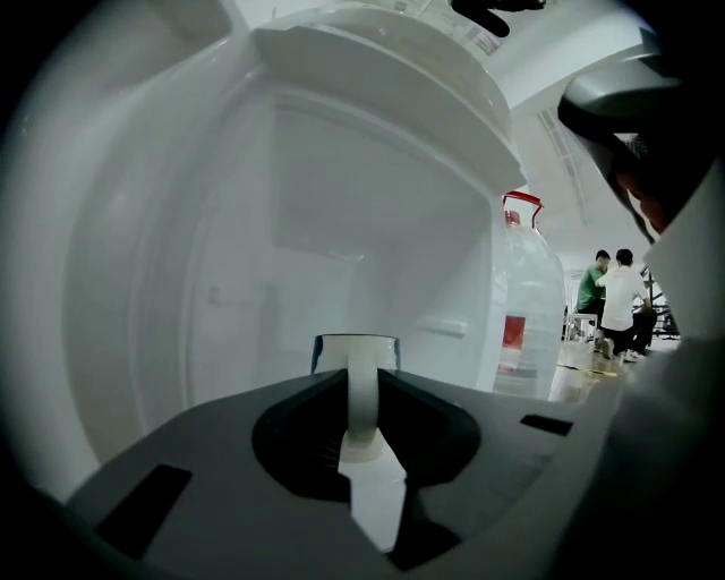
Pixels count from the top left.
Guess how far pixel x=438, y=154 is from the lens. I need it in cm. Return JSON.
=> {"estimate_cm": 12.5}
quick q: pixel x=406, y=304 under 20 cm from the cam? Return JSON.
=> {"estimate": false}
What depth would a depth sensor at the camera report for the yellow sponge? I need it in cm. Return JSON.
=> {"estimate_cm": null}
